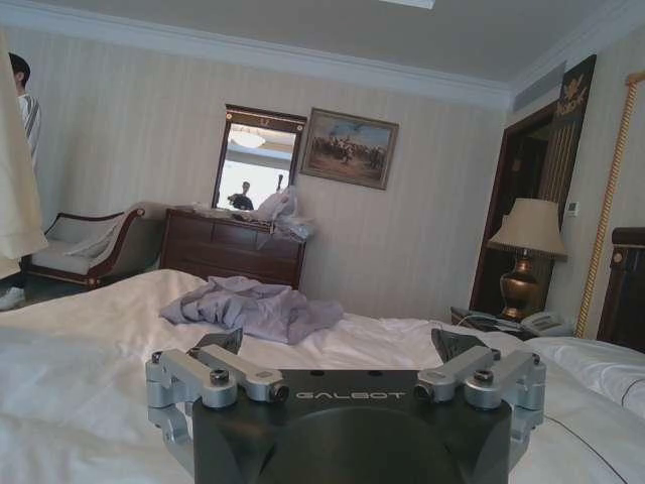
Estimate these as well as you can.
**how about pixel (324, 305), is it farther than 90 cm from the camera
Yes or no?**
yes

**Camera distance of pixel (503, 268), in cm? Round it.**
340 cm

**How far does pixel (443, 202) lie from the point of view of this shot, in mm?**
3580 mm

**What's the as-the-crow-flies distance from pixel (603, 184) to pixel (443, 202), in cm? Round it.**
154 cm

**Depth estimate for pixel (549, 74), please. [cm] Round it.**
287 cm

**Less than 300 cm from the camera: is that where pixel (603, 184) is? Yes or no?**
yes

